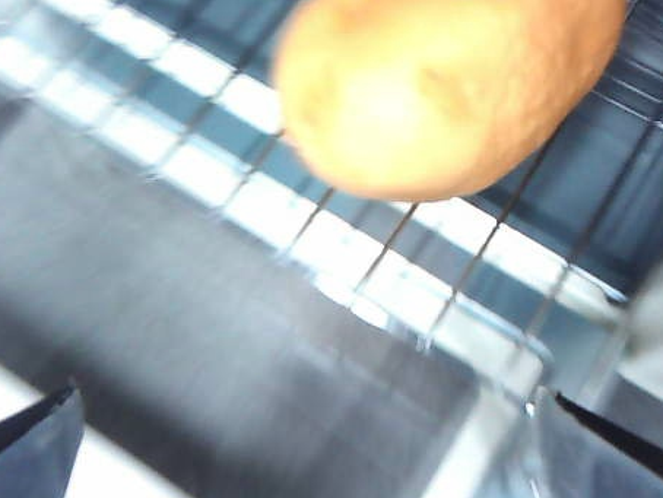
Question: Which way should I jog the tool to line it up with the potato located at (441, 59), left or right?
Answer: Right.

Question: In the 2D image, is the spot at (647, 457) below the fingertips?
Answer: Yes.

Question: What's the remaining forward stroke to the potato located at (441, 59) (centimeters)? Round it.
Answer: 5 cm.

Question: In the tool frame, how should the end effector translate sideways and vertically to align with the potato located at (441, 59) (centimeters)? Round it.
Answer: Right 3 cm and up 6 cm.

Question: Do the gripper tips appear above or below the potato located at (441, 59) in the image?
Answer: Below.

